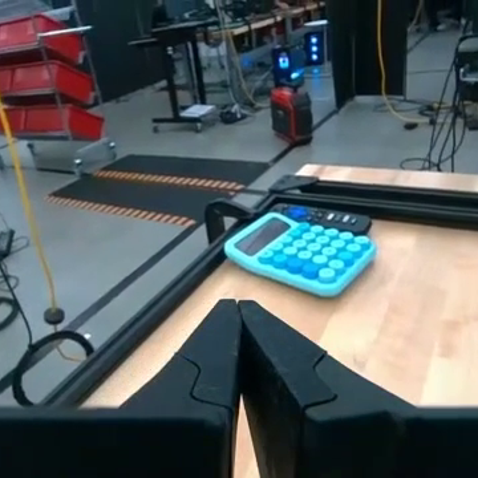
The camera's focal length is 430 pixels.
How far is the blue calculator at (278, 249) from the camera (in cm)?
51.7
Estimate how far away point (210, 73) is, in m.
5.25
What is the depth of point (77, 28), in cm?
338.7
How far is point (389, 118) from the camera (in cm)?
374.2
